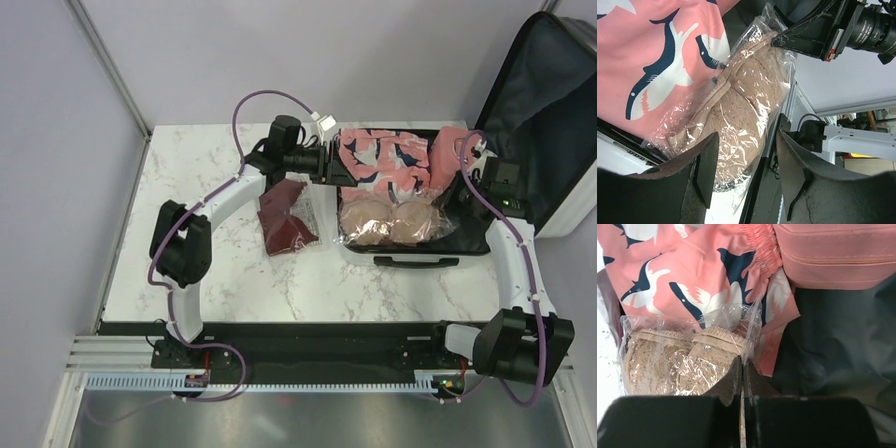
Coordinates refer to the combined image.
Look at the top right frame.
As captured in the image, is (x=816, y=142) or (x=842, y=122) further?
(x=842, y=122)

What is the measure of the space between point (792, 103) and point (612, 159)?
0.591 metres

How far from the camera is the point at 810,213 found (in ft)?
0.225

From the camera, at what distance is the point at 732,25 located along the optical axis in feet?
1.492

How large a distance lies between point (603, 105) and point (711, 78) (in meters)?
0.129

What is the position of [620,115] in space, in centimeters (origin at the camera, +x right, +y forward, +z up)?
(-11.4, 16.0, -0.3)

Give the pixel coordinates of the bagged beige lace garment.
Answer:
(742, 107)

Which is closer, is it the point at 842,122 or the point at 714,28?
the point at 714,28

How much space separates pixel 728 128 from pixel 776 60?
144 mm

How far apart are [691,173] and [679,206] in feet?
0.050

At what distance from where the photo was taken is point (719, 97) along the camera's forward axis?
0.765 ft

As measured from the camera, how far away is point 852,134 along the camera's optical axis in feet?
1.507

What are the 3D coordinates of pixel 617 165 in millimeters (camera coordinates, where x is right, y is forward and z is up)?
(-188, 258, -75)

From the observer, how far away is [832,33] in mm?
268

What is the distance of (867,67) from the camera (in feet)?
2.086

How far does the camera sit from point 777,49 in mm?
309

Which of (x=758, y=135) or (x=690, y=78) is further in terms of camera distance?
(x=758, y=135)

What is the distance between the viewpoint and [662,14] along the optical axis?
194 mm
